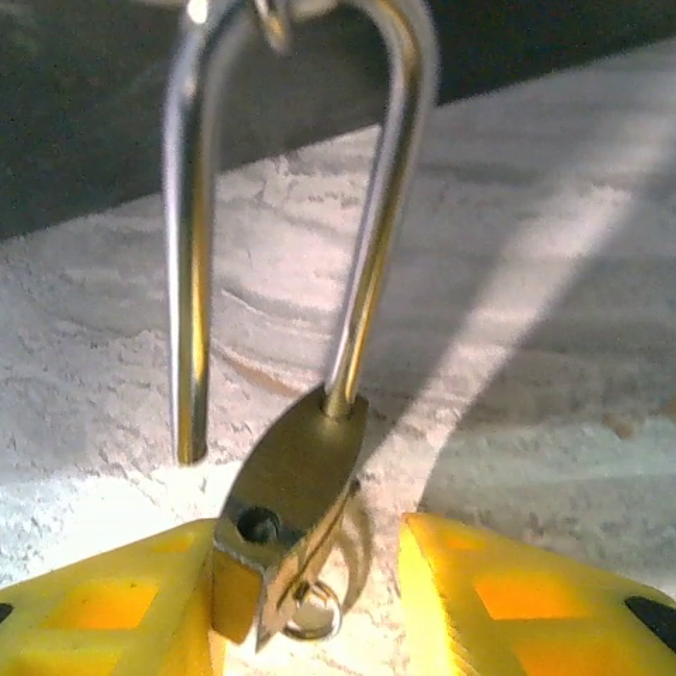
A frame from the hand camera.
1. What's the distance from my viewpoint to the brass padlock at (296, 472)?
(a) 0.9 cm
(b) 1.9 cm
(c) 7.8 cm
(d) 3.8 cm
(c) 7.8 cm
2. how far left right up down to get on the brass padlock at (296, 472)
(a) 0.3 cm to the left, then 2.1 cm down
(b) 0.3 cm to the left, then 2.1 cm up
(b) 0.3 cm to the left, then 2.1 cm up
